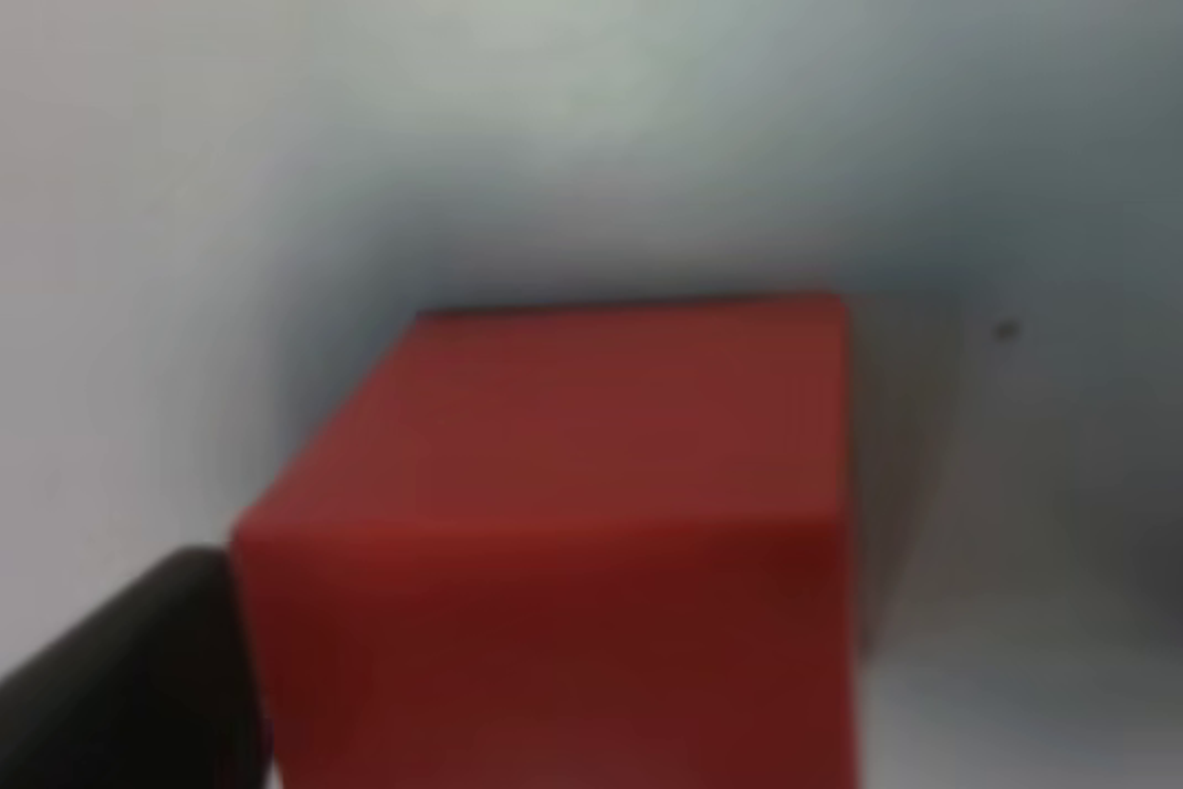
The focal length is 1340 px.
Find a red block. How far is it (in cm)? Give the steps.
Location: (576, 524)
Edge pixels: (233, 550), (850, 542)
Apparent span = √((850 - 233)² + (550 - 542)²) = 617 px
Actual span ≈ 3.7 cm
Depth = focal length × actual span / apparent span = 1340 × 3.7 / 617 = 8.0 cm
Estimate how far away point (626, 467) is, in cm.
8.5
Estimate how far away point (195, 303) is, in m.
0.123
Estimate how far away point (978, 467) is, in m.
0.119
